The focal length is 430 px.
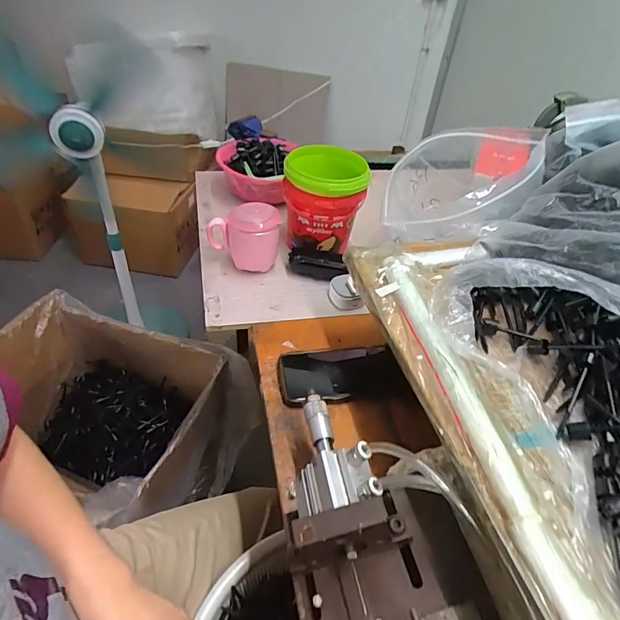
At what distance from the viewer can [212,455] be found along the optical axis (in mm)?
926

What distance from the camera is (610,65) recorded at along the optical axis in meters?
1.060

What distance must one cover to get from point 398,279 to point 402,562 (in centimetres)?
26.9

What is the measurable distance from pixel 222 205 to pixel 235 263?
21.0cm

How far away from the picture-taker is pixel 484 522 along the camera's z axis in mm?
297

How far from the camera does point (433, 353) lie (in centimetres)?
39.4

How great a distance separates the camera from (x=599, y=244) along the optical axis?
0.389 metres

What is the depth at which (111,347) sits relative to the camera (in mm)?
1063

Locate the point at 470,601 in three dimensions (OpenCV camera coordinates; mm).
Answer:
(121, 220, 326)

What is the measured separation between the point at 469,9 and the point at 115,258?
1.445 m

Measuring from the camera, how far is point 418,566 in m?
0.353

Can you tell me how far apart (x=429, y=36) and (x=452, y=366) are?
1581 mm

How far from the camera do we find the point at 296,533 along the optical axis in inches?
12.75

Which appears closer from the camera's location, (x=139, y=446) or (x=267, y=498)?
(x=267, y=498)

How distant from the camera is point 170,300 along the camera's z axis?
179.2cm

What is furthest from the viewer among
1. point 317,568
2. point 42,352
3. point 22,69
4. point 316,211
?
point 42,352

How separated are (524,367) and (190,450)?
1.891 feet

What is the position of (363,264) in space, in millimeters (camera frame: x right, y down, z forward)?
(64, -54, 511)

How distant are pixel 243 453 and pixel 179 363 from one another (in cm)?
24.8

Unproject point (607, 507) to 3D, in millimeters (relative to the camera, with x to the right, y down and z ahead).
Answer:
(201, 134, 292)

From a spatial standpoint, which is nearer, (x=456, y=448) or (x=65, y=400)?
(x=456, y=448)

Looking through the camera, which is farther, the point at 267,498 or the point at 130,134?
the point at 130,134

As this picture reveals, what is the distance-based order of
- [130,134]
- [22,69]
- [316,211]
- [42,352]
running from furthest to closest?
[130,134] → [42,352] → [22,69] → [316,211]
